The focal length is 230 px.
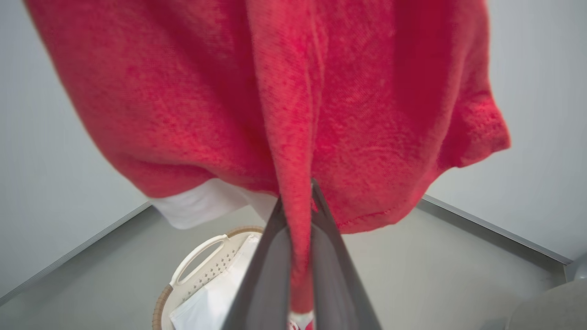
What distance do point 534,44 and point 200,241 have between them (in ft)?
2.58

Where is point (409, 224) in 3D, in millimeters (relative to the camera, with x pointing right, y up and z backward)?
(326, -169, -631)

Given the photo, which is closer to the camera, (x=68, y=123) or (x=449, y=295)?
(x=68, y=123)

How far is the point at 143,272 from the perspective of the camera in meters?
0.52

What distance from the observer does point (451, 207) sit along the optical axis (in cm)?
58.3

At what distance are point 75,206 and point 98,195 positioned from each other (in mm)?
43

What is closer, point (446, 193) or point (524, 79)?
point (524, 79)

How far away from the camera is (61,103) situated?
0.36m

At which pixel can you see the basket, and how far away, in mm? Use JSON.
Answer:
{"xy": [202, 266], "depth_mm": 408}

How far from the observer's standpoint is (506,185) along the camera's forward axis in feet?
1.58

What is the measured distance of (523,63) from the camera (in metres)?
0.37

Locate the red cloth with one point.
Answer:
(294, 137)

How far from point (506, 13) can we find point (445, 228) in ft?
1.69

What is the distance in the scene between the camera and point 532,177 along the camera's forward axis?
0.45 m

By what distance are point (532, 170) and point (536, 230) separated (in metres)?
0.16

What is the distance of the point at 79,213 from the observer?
44.8 cm

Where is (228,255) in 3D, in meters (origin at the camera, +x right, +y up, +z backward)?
(-0.129, -0.180, -0.449)

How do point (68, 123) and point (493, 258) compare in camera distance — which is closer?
point (68, 123)

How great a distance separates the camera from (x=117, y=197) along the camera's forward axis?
502mm
